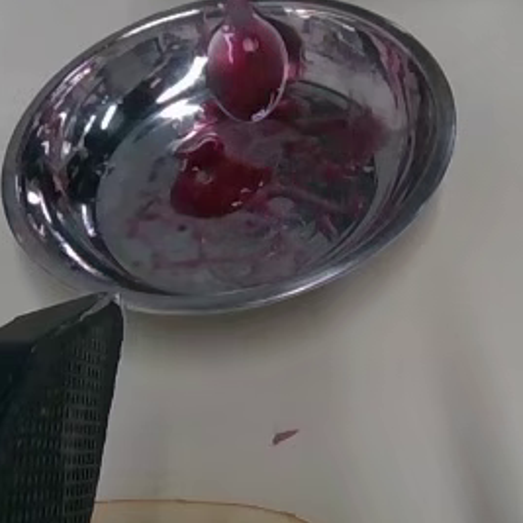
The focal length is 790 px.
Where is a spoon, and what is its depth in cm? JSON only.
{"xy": [245, 57], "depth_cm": 26.3}
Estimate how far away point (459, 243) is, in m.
0.24
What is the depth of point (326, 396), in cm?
21.0
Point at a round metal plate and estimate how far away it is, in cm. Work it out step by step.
Location: (112, 204)
Endpoints: (2, 180), (454, 129)
Apparent size = sqrt((454 - 2)**2 + (180 - 129)**2) = 455 px
True size ~ 14.0 cm
Depth = focal length * true size / apparent size = 790 * 14.0 / 455 = 24.3 cm
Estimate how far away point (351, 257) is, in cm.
21.0
